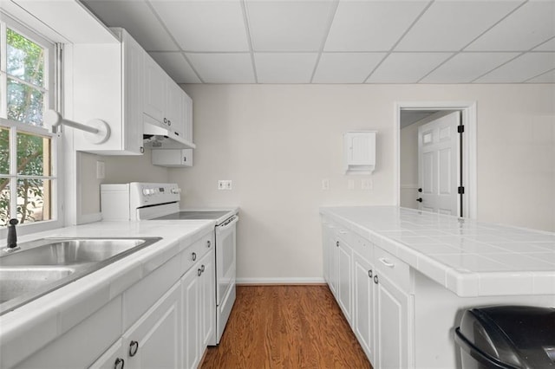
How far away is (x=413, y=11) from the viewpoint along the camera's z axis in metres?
1.70

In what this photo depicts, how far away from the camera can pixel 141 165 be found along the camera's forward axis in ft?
7.66

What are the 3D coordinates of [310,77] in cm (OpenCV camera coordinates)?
(34, -110, 267)

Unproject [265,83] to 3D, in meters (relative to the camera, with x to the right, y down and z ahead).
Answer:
(-0.13, -1.10, 2.83)

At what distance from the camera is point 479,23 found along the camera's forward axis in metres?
1.83

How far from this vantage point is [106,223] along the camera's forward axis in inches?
63.8

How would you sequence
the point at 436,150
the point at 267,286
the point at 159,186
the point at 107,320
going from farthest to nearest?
the point at 436,150, the point at 267,286, the point at 159,186, the point at 107,320

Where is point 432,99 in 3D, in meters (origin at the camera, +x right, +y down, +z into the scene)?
(1.71, -0.94, 2.87)

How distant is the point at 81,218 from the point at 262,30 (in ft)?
5.71

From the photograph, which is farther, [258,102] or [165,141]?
[258,102]

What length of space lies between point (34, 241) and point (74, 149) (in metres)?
0.66

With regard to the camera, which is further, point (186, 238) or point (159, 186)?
point (159, 186)

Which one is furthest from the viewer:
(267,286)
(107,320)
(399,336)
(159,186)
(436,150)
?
(436,150)

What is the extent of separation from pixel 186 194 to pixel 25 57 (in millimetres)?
1704

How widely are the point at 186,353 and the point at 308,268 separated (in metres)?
1.80

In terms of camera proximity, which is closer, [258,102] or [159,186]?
[159,186]

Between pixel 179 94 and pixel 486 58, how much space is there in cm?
281

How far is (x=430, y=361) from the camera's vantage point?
97 cm

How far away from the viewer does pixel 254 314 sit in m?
2.19

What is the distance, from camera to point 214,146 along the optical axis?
112 inches

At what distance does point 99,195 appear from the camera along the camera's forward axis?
1769 mm

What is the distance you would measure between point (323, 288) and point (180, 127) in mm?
2178

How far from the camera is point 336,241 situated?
7.09ft
